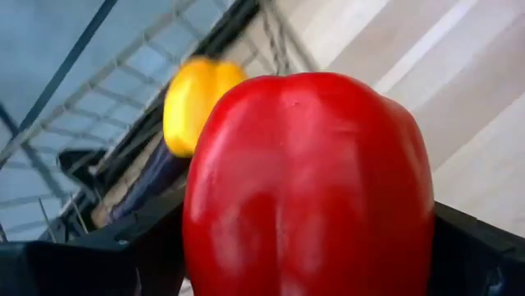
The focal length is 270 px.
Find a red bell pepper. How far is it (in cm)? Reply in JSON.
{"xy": [308, 181], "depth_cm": 6.3}
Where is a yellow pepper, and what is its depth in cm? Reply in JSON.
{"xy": [193, 104], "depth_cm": 19.6}
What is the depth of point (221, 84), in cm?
20.4
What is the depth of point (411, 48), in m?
0.26
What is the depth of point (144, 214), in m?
0.08
